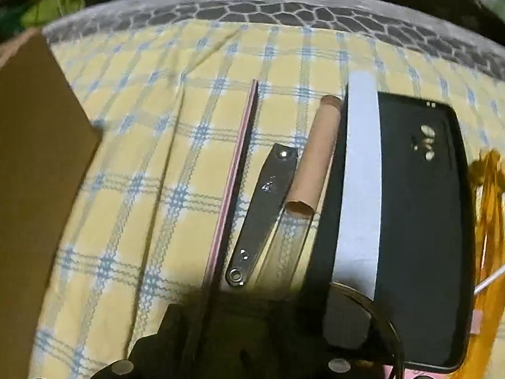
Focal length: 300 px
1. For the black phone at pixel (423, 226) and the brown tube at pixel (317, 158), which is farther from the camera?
The brown tube is the farther one.
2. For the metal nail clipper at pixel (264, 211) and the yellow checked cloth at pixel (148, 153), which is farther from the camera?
The yellow checked cloth is the farther one.
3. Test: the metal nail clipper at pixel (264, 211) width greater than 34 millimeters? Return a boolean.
False
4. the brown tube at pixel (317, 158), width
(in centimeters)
The brown tube at pixel (317, 158): about 1.5 centimeters.
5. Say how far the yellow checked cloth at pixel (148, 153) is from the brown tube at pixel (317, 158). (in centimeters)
I'd say 9.3 centimeters.
